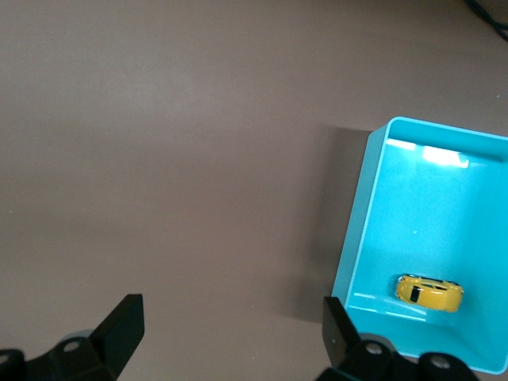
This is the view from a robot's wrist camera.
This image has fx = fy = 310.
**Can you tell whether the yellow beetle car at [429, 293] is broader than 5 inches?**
no

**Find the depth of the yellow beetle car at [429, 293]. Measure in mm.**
about 478 millimetres

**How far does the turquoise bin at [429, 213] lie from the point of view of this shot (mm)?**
about 495 millimetres

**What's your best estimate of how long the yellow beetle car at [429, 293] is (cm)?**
about 10.2 centimetres

